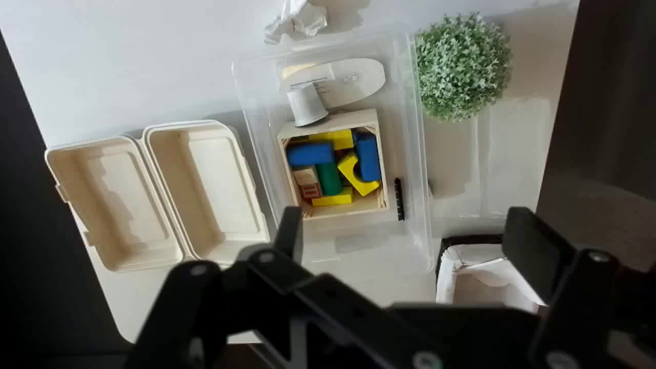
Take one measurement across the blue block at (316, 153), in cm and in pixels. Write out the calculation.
True size: about 6.4 cm
Edge pixels: (287, 156), (334, 152)
Apparent size = sqrt((334 - 287)^2 + (156 - 152)^2) = 47 px
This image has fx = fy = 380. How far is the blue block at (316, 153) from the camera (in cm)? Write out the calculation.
Distance from the camera = focal length * true size / apparent size = 380 * 6.4 / 47 = 51.7 cm
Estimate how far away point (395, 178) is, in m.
0.585
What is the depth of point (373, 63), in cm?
50.2
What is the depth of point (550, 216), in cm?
143.8
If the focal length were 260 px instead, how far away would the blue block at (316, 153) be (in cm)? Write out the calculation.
Distance from the camera = focal length * true size / apparent size = 260 * 6.4 / 47 = 35.4 cm
